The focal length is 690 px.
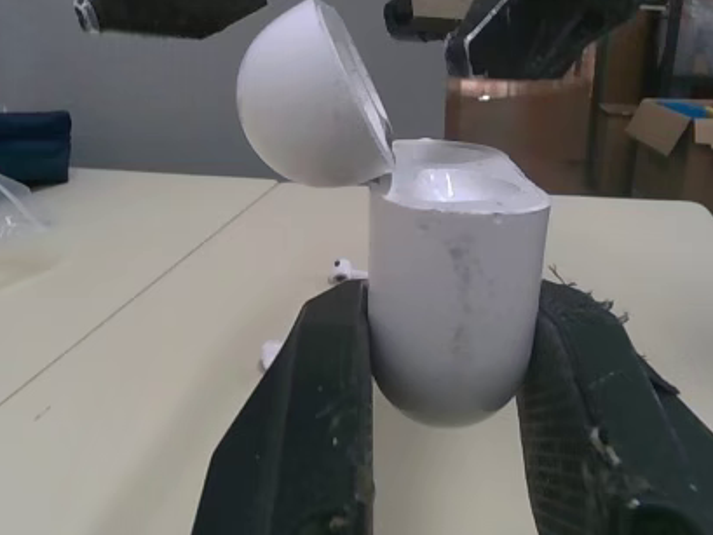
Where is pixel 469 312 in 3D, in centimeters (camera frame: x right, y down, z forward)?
(1.3, 0.5, 7.7)

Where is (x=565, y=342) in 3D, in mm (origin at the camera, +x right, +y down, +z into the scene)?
(23, 8, 75)

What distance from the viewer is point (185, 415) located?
12.45 inches

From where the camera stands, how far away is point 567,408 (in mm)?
69

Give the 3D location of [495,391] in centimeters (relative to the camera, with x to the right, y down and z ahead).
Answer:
(1.7, 1.5, 8.2)

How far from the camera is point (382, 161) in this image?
0.264 ft

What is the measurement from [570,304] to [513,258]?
11 mm

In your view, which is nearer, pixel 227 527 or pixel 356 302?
pixel 227 527

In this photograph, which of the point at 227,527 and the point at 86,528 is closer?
the point at 227,527

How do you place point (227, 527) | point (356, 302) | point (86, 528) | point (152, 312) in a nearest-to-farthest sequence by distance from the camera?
point (227, 527), point (356, 302), point (86, 528), point (152, 312)

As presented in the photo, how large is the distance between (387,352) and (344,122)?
2.8 cm

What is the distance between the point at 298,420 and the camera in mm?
67

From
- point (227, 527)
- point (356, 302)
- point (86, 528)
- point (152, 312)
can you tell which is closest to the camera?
point (227, 527)

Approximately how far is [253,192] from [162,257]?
7.15 inches

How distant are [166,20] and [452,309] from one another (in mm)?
94

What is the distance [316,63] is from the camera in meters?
0.074

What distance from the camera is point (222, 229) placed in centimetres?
56.5

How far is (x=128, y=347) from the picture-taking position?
1.229 feet

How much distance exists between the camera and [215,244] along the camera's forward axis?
52.7 centimetres

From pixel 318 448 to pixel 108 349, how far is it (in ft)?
1.099

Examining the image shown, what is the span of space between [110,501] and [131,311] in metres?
0.171

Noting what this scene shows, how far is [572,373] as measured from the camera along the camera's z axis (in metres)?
0.070
